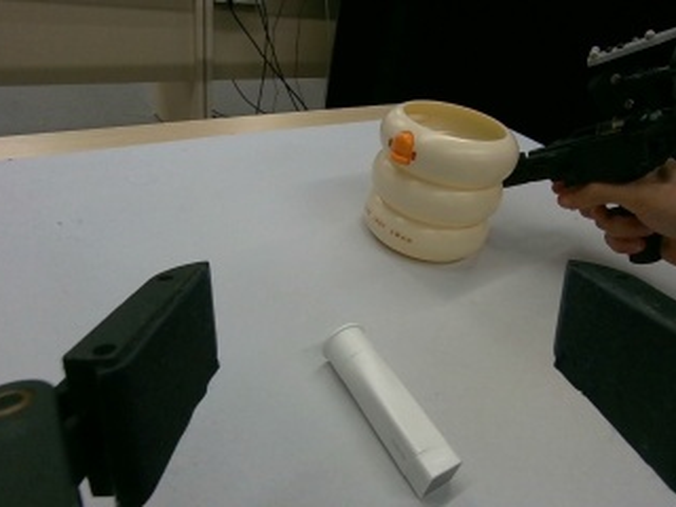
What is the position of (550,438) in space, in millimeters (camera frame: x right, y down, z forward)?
(113, 98, 239)

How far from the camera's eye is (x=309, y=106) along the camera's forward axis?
1937mm

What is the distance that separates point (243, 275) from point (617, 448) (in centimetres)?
24.1

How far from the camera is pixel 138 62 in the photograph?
1.605 metres

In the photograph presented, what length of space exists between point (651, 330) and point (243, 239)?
0.296 m

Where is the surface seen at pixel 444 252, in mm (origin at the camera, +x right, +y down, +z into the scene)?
(80, -1, 340)

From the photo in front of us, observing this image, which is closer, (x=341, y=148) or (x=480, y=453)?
(x=480, y=453)

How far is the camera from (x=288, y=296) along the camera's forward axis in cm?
29.8

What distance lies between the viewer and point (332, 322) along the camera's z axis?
11.23 inches

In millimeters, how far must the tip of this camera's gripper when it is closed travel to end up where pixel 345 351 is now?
136

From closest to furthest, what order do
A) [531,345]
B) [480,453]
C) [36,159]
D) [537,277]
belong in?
[480,453], [531,345], [537,277], [36,159]

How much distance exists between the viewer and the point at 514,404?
0.254 m

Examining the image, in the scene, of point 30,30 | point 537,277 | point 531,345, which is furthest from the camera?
point 30,30

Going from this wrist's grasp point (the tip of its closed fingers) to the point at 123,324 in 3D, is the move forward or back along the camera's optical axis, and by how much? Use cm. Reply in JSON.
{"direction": "back", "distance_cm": 4.0}

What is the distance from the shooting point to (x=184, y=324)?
83mm

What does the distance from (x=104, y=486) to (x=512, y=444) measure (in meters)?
0.215

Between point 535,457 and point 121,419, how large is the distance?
8.81 inches

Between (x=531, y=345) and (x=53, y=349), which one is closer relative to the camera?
(x=53, y=349)

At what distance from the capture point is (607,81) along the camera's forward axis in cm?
31.2

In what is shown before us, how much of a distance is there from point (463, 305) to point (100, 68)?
65.41 inches

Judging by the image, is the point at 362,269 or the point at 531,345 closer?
the point at 531,345

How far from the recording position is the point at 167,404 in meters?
0.076

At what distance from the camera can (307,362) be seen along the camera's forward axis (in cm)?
25.7

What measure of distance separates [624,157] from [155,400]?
335 millimetres

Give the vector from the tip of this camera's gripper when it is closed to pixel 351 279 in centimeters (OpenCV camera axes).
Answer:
(-0.3, 1.2, 21.2)

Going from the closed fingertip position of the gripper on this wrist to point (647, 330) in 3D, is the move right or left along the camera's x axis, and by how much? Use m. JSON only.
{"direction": "right", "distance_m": 0.038}

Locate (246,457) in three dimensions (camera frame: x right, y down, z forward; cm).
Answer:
(-4.1, 9.1, 20.6)
